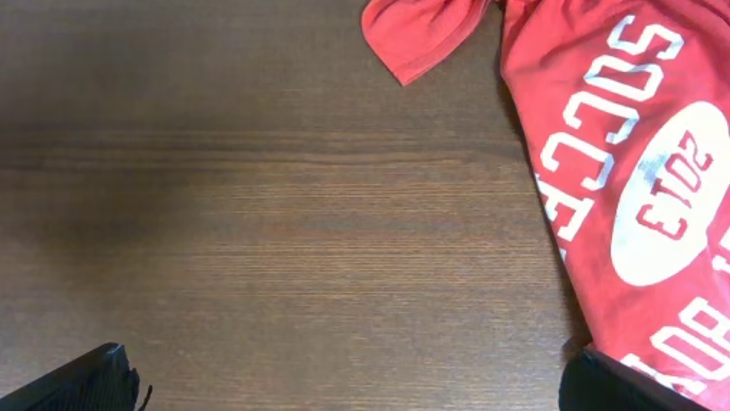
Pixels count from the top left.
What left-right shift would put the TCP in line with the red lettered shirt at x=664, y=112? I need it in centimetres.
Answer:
21.8 centimetres right
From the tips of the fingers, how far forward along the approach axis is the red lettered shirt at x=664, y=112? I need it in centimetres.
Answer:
About 24.5 centimetres
